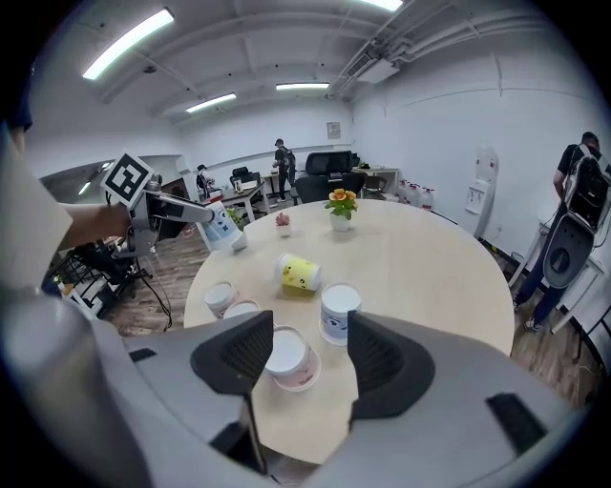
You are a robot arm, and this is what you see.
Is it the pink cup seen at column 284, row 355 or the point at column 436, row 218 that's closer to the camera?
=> The pink cup seen at column 284, row 355
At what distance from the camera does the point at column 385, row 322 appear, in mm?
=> 72 mm
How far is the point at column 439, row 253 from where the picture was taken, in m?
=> 0.331 m
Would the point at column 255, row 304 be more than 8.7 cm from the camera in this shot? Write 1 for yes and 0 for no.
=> 1
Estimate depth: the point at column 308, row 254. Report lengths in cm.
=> 41.6 cm
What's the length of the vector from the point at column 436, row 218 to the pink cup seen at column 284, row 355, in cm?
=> 73.5 cm
